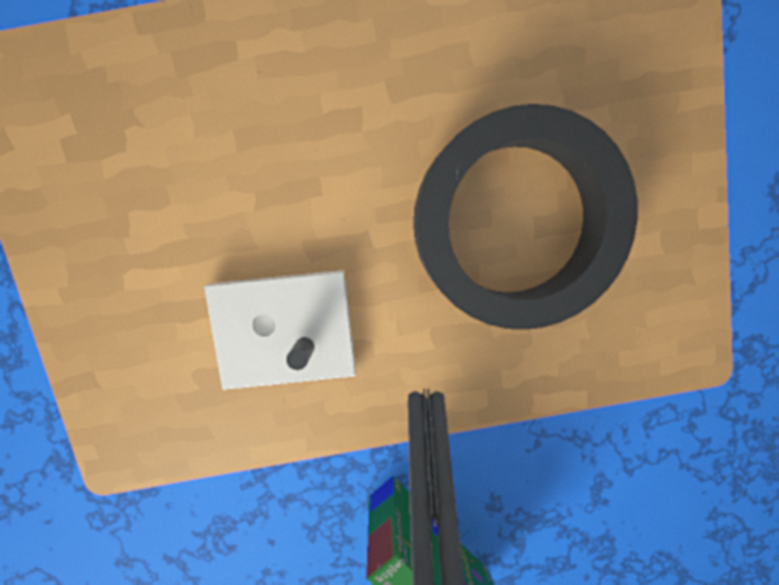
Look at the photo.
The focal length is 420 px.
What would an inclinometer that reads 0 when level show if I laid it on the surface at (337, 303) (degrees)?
Roughly 1 deg
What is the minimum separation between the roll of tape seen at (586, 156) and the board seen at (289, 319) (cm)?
Roughly 4.0 cm
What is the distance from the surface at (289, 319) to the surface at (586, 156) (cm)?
Roughly 16.5 cm
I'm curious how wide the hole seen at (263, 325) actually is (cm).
Roughly 1.2 cm
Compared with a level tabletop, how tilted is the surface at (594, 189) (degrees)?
Roughly 89 deg
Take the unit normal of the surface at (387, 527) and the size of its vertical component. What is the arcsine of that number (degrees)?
Roughly 0 deg
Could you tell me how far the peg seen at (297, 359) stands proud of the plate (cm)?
Roughly 2.1 cm
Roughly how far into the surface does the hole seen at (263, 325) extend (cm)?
Roughly 0.3 cm
